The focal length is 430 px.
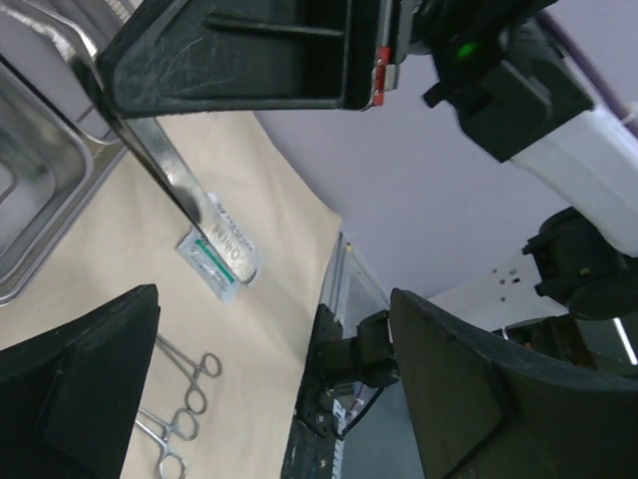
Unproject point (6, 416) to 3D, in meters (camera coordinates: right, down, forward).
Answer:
(-0.048, 0.027, 0.061)

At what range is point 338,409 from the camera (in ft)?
2.097

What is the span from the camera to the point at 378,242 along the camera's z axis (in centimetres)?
89.1

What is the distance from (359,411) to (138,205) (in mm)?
430

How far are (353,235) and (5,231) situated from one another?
0.655 m

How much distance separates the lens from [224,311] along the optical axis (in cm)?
50.2

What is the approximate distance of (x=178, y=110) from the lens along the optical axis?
0.372 ft

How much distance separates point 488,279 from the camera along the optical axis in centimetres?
47.3

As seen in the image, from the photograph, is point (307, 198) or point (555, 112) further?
point (307, 198)

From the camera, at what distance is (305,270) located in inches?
27.48

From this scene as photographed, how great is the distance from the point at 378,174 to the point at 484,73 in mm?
568

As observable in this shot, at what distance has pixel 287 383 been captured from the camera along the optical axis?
0.562 metres

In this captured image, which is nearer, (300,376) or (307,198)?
(300,376)

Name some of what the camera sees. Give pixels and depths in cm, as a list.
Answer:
- tweezers (166,165): 12.5 cm

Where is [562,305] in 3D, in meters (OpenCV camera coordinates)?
(0.225, 0.062, 0.419)

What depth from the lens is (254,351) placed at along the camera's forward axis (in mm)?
524

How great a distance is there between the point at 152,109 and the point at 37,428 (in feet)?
0.251

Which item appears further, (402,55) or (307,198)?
(307,198)
